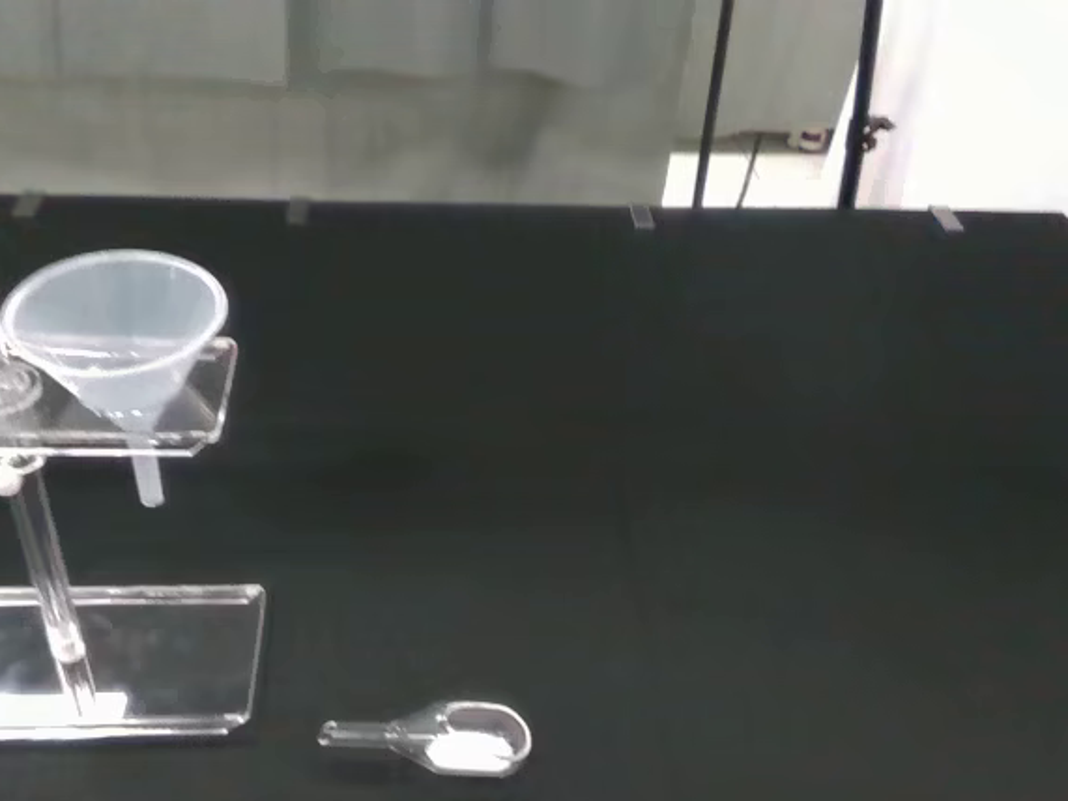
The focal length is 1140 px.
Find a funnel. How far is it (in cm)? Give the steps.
Pixel: (115, 322)
Endpoints: (81, 402), (218, 283)
Apparent span = sqrt((218 - 81)^2 + (402 - 283)^2) = 181 px
Physical span ≈ 7.7 cm
Depth = focal length * physical span / apparent span = 1140 * 7.7 / 181 = 48.5 cm
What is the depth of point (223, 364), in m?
0.522
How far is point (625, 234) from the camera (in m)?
1.012
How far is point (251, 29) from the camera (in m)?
1.333
